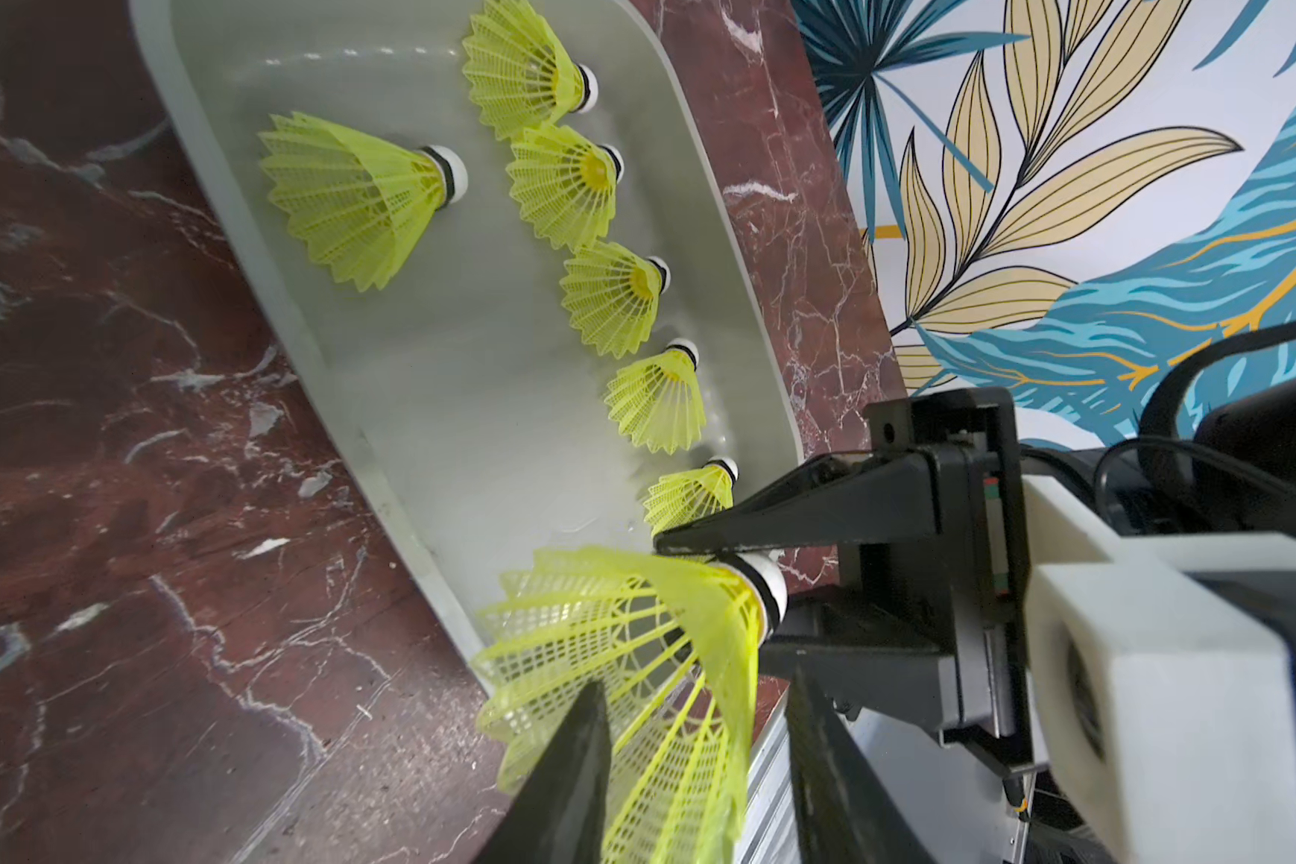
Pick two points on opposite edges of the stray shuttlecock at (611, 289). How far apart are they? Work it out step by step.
True span ~ 6.1 cm
Edges: (592, 345), (625, 249)
Span in the image = sqrt((625 - 592)**2 + (345 - 249)**2) = 102 px
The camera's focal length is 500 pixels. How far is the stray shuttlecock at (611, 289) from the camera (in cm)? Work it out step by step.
Depth = focal length * true span / span in the image = 500 * 6.1 / 102 = 29.9 cm
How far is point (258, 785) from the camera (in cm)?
19.5
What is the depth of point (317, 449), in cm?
22.0
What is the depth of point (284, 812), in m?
0.199
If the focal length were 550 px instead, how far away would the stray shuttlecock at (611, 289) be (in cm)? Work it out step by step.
Depth = focal length * true span / span in the image = 550 * 6.1 / 102 = 32.9 cm
